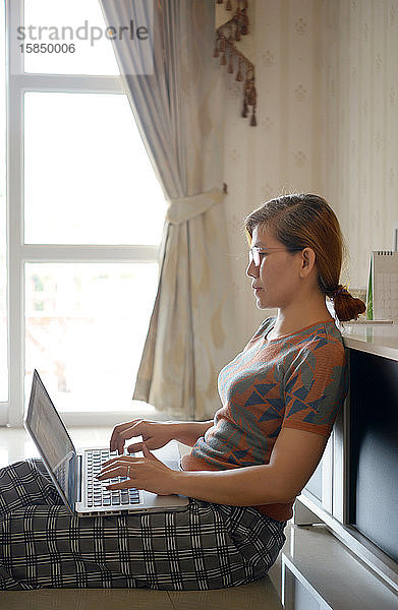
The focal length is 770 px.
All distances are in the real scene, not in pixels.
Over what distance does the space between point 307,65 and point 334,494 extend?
2.93 metres

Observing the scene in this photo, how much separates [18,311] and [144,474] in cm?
282

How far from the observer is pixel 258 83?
166 inches

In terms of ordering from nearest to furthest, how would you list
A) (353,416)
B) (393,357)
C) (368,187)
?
(393,357) < (353,416) < (368,187)

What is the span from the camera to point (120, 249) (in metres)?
4.26

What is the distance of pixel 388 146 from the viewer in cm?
332

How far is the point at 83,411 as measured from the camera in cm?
429

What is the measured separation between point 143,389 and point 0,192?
4.37 ft

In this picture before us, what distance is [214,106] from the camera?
416 cm

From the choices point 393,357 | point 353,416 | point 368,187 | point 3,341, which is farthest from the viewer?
point 3,341

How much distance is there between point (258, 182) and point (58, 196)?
1110 mm

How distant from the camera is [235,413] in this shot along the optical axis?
163 centimetres

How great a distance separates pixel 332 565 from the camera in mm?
2131

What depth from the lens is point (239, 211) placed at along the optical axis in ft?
14.0

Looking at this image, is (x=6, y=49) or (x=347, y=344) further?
(x=6, y=49)

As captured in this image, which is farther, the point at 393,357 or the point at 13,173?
the point at 13,173

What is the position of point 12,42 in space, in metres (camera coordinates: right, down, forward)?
(-1.00, -1.41, 4.11)

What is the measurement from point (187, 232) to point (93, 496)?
105 inches

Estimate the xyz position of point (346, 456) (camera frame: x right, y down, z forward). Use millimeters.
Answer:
(359, 370, 1863)

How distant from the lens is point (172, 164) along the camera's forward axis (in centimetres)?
414

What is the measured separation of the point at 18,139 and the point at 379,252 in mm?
2469

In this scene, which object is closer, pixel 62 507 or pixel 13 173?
pixel 62 507

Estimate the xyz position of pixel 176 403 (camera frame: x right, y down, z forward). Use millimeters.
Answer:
(-121, 529, 4121)
